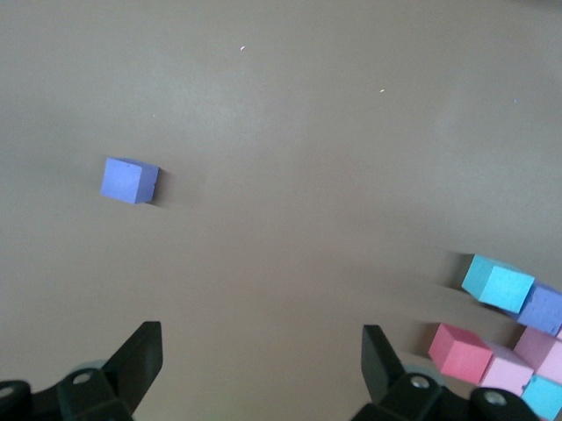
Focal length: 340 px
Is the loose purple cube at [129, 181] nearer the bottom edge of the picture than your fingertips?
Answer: no
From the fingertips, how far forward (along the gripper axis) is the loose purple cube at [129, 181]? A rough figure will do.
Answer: 37 centimeters
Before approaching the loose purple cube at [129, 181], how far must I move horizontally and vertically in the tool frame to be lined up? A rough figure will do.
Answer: left by 23 centimeters and up by 8 centimeters
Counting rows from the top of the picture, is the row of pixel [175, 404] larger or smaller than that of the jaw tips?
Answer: larger
